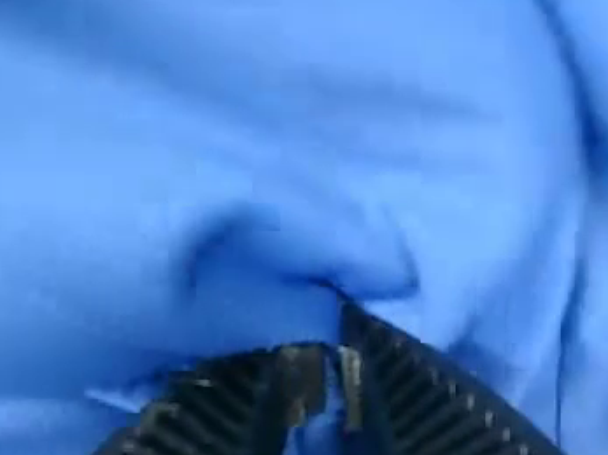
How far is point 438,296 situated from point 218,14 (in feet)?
0.160

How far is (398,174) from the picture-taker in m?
0.110

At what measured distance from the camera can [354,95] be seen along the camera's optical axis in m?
0.107

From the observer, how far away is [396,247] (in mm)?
112

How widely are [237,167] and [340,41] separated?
0.022 meters

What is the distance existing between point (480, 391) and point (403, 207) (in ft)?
0.089

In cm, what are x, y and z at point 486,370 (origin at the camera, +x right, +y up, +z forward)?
(2.7, -2.1, 11.7)

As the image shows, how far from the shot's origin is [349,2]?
0.337 ft

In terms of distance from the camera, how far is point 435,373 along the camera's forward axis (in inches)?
4.27

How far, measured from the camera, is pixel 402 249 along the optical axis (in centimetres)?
11.2

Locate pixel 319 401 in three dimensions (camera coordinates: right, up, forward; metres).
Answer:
(0.003, -0.027, 0.125)

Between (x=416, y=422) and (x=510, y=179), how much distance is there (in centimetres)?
3.5

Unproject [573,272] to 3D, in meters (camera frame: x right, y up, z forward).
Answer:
(0.040, -0.007, 0.114)

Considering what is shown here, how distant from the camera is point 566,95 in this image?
10.6 cm

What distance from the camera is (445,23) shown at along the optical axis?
103 mm

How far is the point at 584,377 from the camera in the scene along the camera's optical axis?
0.119 meters

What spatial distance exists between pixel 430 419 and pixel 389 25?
51 mm
